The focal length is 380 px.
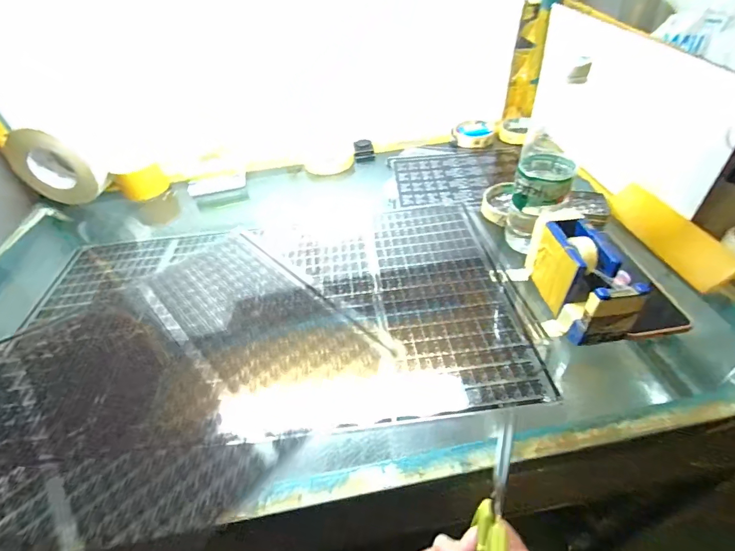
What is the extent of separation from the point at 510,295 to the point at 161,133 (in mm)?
826

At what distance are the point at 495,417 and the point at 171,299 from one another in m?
0.413

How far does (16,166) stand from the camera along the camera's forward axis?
0.660m

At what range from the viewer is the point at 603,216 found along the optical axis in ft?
1.765

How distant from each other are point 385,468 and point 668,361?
475 mm

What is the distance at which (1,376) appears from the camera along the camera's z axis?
41.7 centimetres

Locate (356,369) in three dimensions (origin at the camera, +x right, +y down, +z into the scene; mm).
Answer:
(-12, 98, 394)

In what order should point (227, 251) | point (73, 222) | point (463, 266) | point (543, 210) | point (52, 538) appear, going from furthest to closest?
1. point (73, 222)
2. point (227, 251)
3. point (463, 266)
4. point (543, 210)
5. point (52, 538)

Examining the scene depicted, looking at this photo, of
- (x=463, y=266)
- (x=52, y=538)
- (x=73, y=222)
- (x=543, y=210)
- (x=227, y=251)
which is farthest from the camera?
(x=73, y=222)

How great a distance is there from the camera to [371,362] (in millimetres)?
399

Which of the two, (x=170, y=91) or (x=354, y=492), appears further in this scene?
(x=170, y=91)

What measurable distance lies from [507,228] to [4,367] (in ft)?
2.079

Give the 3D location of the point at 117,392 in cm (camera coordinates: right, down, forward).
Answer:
(-26.3, 12.3, 39.8)

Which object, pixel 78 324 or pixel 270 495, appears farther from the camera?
pixel 78 324

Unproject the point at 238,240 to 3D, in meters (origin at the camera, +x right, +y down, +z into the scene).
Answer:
(-0.196, -0.053, 0.577)

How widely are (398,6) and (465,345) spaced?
27.67 inches

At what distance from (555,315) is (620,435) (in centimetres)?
12.8

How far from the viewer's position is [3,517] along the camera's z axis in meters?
0.319

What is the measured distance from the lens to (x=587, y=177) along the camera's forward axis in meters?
0.632

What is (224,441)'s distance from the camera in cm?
34.8

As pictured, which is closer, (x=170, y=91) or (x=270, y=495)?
(x=270, y=495)

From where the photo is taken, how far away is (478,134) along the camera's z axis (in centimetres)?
75.9

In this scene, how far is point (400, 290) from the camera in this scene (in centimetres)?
47.3
